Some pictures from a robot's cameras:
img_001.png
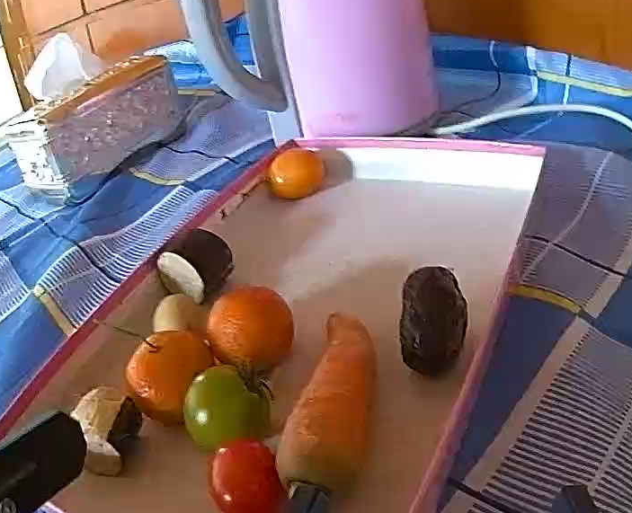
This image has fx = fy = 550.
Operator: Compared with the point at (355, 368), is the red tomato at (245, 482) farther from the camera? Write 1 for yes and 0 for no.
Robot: 0
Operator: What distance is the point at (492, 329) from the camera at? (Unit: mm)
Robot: 197 mm
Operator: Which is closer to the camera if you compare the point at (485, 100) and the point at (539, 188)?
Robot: The point at (539, 188)
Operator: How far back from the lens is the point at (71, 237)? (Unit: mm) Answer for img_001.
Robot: 413 mm
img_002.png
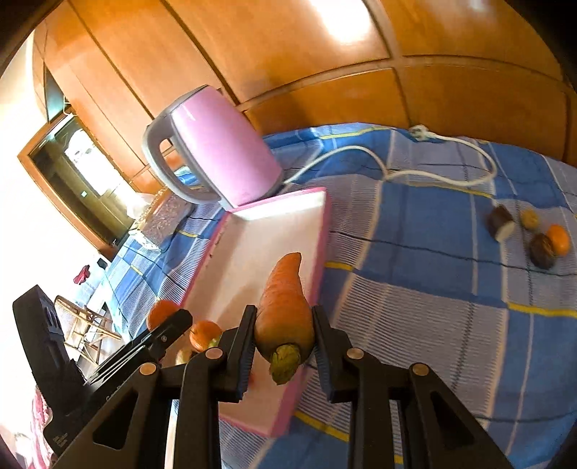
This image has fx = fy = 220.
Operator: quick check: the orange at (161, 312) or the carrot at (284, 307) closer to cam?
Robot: The carrot
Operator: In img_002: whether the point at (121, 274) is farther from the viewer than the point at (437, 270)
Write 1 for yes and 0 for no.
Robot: 1
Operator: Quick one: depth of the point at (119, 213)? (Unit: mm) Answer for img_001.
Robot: 455 mm
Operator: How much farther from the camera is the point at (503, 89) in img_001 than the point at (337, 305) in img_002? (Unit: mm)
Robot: 285 mm
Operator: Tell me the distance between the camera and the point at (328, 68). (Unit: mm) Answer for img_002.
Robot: 303 mm
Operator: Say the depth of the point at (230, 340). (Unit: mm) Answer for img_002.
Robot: 89 mm
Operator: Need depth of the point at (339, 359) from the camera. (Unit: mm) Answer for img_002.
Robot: 75 mm
